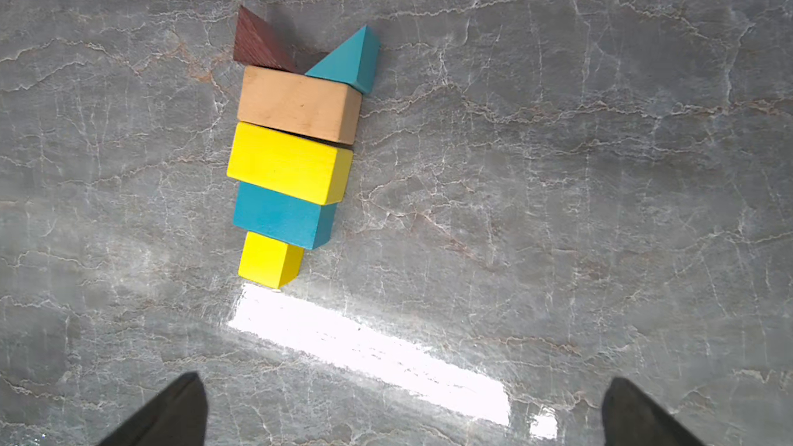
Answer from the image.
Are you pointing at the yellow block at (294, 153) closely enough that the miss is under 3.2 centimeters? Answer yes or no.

No

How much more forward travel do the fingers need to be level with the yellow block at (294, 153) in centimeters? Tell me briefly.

The yellow block at (294, 153): 13.3 centimeters.

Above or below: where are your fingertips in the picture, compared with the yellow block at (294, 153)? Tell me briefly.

The fingertips appear below the yellow block at (294, 153) in the picture.

